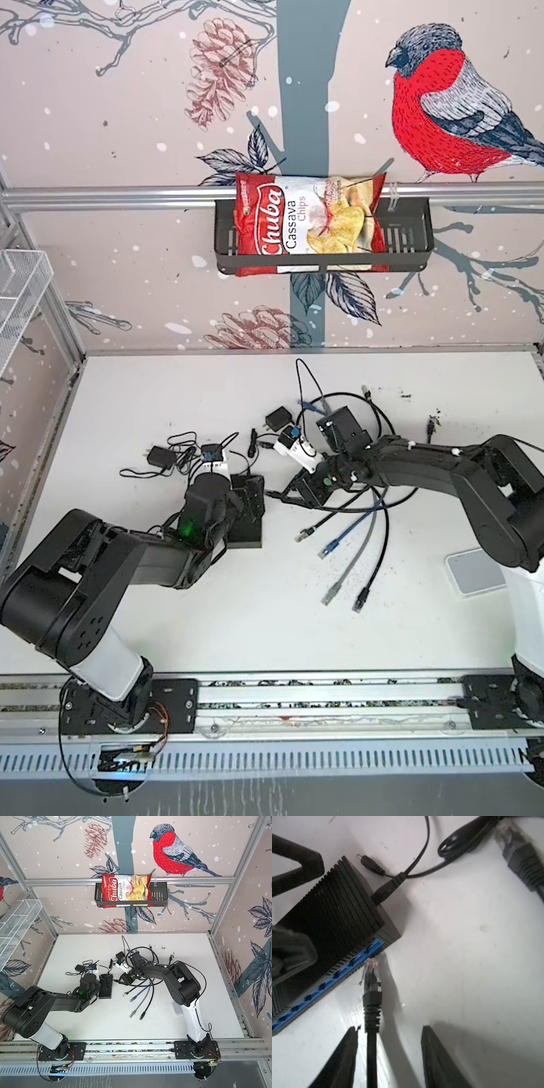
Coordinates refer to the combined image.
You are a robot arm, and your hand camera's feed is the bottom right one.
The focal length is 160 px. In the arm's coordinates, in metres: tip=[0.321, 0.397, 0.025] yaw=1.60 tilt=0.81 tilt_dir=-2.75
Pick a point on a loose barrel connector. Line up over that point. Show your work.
Loose barrel connector: pixel (371, 865)
Where the gripper would land: (395, 1029)
Error right in the picture ~ -0.016 m
Error up in the picture ~ 0.120 m
Picture right, in the arm's axes = (cos(yaw), sin(yaw)) = (cos(1.60), sin(1.60)) = (-0.029, 1.000)
Picture up, in the arm's axes = (-sin(yaw), cos(yaw)) = (-1.000, -0.029)
Move = error right * picture right + error up * picture up = -0.016 * (-0.029, 1.000) + 0.120 * (-1.000, -0.029) = (-0.120, -0.019) m
New position = tip + move = (0.321, 0.397) + (-0.120, -0.019) = (0.201, 0.378) m
Length of the move = sqrt((-0.120)**2 + (-0.019)**2) = 0.121 m
Already lined up (within 0.02 m)? 0.121 >= 0.02, so no
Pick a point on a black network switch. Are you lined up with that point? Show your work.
Black network switch: pixel (335, 919)
Where the gripper would land: (395, 1029)
Error right in the picture ~ -0.033 m
Error up in the picture ~ 0.068 m
Picture right, in the arm's axes = (cos(yaw), sin(yaw)) = (cos(1.60), sin(1.60)) = (-0.029, 1.000)
Picture up, in the arm's axes = (-sin(yaw), cos(yaw)) = (-1.000, -0.029)
Move = error right * picture right + error up * picture up = -0.033 * (-0.029, 1.000) + 0.068 * (-1.000, -0.029) = (-0.067, -0.035) m
New position = tip + move = (0.321, 0.397) + (-0.067, -0.035) = (0.254, 0.362) m
Length of the move = sqrt((-0.067)**2 + (-0.035)**2) = 0.076 m
Lined up (within 0.02 m)? 0.076 >= 0.02, so no
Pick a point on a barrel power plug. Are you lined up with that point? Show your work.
Barrel power plug: pixel (384, 889)
Where the gripper would land: (395, 1029)
Error right in the picture ~ 0.002 m
Error up in the picture ~ 0.083 m
Picture right, in the arm's axes = (cos(yaw), sin(yaw)) = (cos(1.60), sin(1.60)) = (-0.029, 1.000)
Picture up, in the arm's axes = (-sin(yaw), cos(yaw)) = (-1.000, -0.029)
Move = error right * picture right + error up * picture up = 0.002 * (-0.029, 1.000) + 0.083 * (-1.000, -0.029) = (-0.083, 0.000) m
New position = tip + move = (0.321, 0.397) + (-0.083, 0.000) = (0.238, 0.397) m
Length of the move = sqrt((-0.083)**2 + 0.000**2) = 0.083 m
Lined up (within 0.02 m)? 0.083 >= 0.02, so no
